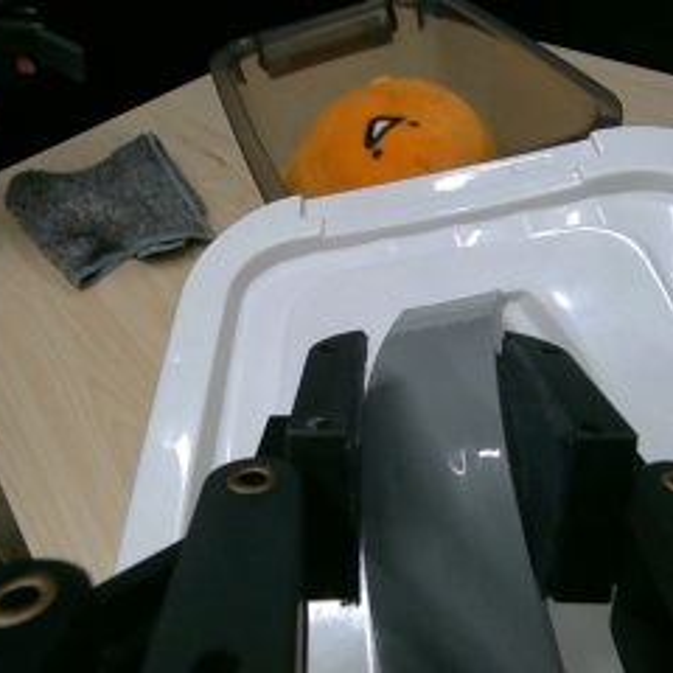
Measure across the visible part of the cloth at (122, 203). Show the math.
Actual span ≈ 12.6 cm
Edge pixels: (29, 237), (185, 181)
Span in pixels = √((185 − 29)² + (237 − 181)²) = 166 px
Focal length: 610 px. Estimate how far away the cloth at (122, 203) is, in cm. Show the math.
Depth = focal length × actual span ÷ span in pixels = 610 × 12.6 ÷ 166 = 46.3 cm
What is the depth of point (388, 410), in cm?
8.6
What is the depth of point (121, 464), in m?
0.34
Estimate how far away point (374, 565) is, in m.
0.07
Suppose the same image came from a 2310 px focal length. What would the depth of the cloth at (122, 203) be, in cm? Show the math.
Depth = focal length × actual span ÷ span in pixels = 2310 × 12.6 ÷ 166 = 175.3 cm
